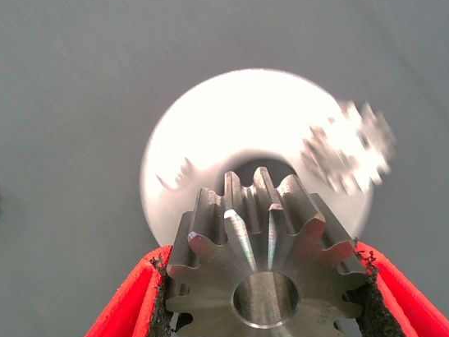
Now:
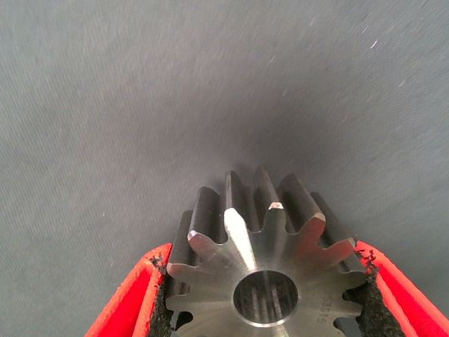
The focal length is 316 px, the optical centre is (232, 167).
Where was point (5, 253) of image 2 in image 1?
out of view
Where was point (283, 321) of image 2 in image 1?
moved
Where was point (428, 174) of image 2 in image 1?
out of view
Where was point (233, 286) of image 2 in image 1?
moved
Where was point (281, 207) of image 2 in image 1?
on the gripper
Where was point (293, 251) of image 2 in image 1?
moved
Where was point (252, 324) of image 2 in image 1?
moved
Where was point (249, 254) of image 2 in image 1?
moved
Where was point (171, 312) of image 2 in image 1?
on the gripper
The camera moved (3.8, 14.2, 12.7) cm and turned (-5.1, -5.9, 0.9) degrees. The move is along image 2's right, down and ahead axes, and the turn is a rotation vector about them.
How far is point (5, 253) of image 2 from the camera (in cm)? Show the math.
Match in image 1: out of view, so can't triangulate
Depth ≈ 12.6 cm
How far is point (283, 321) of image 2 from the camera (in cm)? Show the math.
Match in image 1: it moved, so can't triangulate
Depth ≈ 7.8 cm
